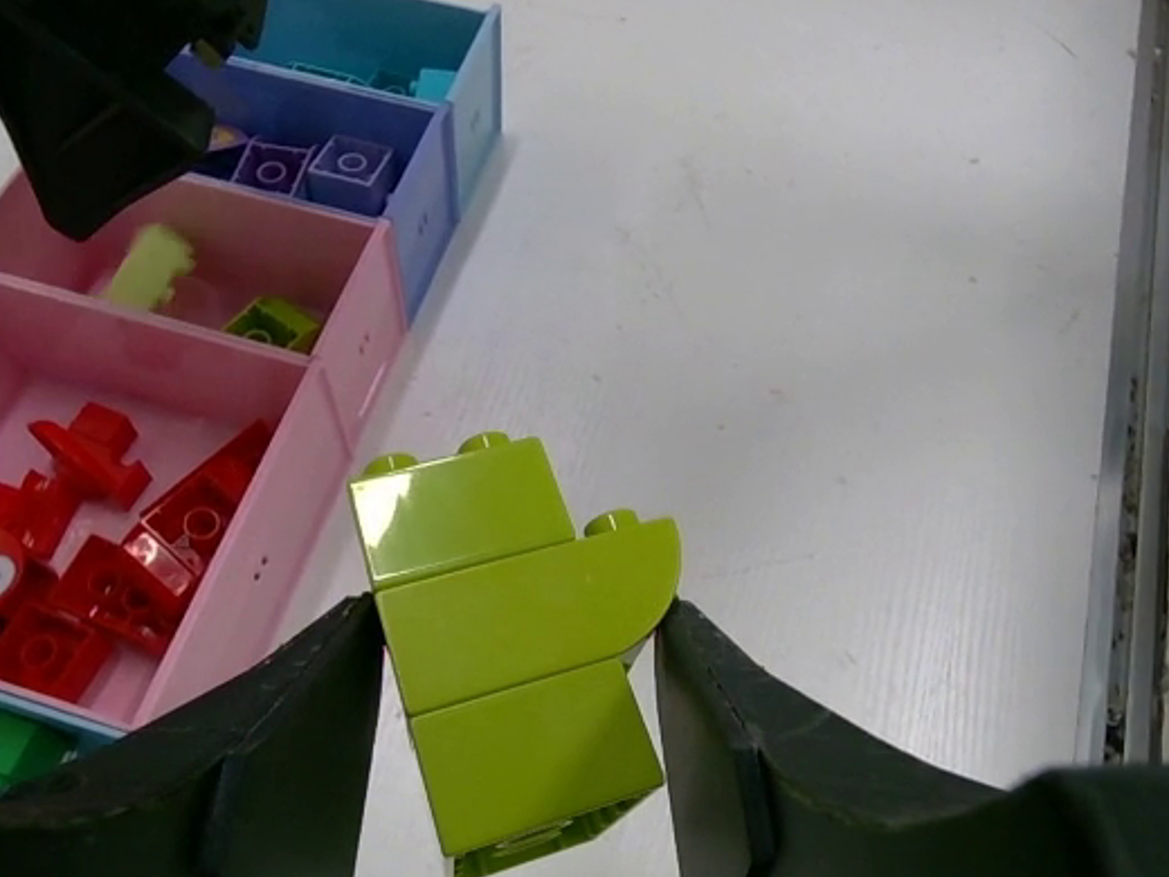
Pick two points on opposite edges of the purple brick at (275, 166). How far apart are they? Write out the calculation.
Actual span ≈ 2.9 cm
Endpoints: (241, 160), (303, 171)
Span in the image = √((303 − 241)² + (171 − 160)²) = 63 px
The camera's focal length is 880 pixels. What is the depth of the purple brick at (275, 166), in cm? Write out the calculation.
Distance from the camera = focal length × actual span ÷ span in the image = 880 × 2.9 ÷ 63 = 40.5 cm
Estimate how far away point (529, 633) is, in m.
0.127
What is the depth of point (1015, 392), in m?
0.432
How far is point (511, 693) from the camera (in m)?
0.123
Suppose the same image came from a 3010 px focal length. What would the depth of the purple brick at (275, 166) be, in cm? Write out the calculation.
Distance from the camera = focal length × actual span ÷ span in the image = 3010 × 2.9 ÷ 63 = 138.6 cm
